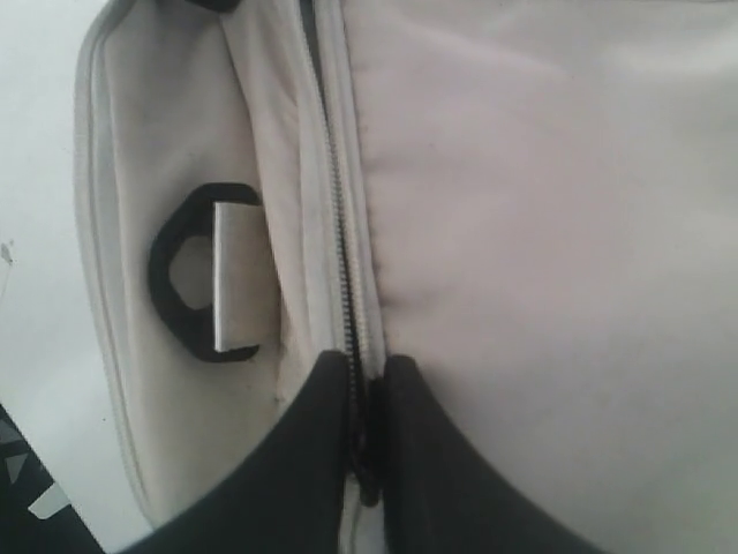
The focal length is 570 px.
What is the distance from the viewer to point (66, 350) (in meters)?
0.371

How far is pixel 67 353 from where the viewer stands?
1.215ft

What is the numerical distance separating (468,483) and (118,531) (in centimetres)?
35.3

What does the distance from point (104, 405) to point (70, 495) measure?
6.1cm

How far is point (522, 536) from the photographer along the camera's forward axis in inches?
2.47

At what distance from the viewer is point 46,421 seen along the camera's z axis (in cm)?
36.9

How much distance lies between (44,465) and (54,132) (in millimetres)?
220

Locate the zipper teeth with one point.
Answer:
(334, 209)

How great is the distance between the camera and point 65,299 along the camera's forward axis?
1.226 ft

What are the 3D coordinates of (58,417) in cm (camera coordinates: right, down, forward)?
(-19.8, 10.5, 36.8)

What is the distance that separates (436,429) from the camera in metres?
0.089

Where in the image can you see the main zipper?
(366, 463)

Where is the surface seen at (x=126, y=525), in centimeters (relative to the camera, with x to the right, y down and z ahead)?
(-14.8, 16.7, 35.2)

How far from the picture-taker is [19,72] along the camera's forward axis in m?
0.406

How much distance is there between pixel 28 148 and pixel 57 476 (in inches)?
8.64

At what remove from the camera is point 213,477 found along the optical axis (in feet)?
0.570

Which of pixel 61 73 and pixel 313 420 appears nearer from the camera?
pixel 313 420

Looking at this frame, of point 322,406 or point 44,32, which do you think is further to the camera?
point 44,32

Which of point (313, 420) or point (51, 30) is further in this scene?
point (51, 30)
